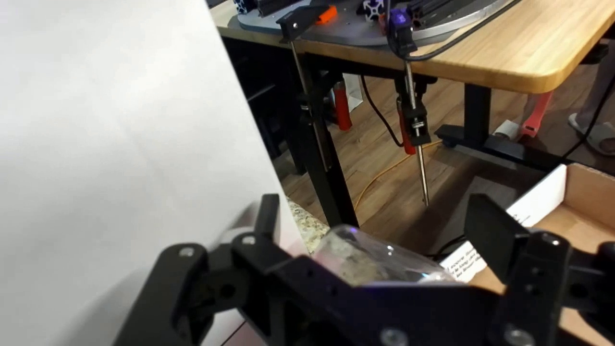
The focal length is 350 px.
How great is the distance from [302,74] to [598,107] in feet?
4.525

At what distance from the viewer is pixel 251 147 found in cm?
15.4

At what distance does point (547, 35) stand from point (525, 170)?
1217 millimetres

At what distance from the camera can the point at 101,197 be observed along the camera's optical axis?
0.385 ft

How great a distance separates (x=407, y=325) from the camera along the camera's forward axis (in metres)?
0.074

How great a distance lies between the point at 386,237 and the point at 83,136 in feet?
4.173

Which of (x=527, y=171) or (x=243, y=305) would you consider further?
(x=527, y=171)

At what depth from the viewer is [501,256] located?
0.434ft

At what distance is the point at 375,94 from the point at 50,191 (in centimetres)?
190.6

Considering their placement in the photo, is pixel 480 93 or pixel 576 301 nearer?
pixel 576 301

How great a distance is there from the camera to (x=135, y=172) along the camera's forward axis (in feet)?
0.401

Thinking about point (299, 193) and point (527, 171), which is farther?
point (299, 193)

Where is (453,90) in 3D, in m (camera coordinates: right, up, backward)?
(0.766, 0.444, -1.880)

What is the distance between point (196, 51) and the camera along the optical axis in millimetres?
124

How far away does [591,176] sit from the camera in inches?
9.34

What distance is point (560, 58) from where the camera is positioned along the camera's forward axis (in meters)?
0.299

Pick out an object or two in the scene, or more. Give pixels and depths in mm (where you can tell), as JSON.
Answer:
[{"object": "shallow cardboard tray", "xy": [581, 221], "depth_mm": 252}, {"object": "clear water bottle", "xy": [370, 254]}, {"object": "wooden table", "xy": [510, 62], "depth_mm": 313}]

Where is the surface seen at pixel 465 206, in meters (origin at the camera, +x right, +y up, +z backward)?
(0.579, -0.122, -1.311)
